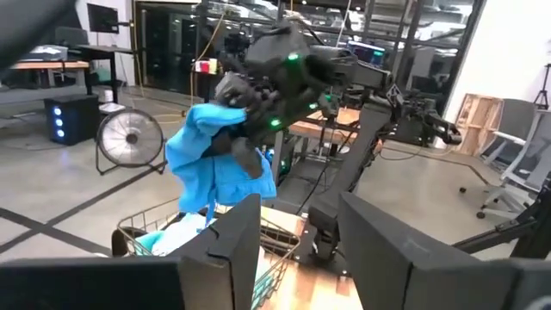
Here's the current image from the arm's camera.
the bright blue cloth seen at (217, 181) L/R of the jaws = left
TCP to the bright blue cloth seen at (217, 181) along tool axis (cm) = 29
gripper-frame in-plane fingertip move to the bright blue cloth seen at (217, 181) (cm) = left by 10, down by 12
